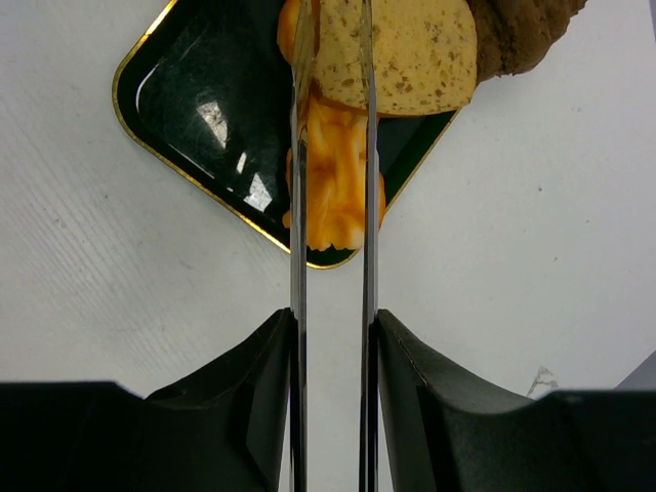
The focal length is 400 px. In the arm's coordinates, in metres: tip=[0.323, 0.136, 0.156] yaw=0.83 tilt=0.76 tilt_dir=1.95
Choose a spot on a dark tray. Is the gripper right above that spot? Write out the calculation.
Dark tray: at (201, 89)
Where the gripper would land: (254, 238)
Offset right in the picture ≈ -0.030 m
Offset up in the picture ≈ 0.095 m
Picture right, in the arm's axes = (cos(yaw), sin(yaw)) = (cos(0.83), sin(0.83)) = (0.675, 0.738)
Picture up, in the arm's axes = (-sin(yaw), cos(yaw)) = (-0.738, 0.675)
Move = offset right · picture right + offset up · picture up = -0.030 · (0.675, 0.738) + 0.095 · (-0.738, 0.675) = (-0.090, 0.042) m
Target = tip + move = (0.323, 0.136) + (-0.090, 0.042) = (0.233, 0.178) m
Length of the move = √((-0.090)² + 0.042²) = 0.099 m
Lined up (within 0.02 m)? 0.099 ≥ 0.02, so no
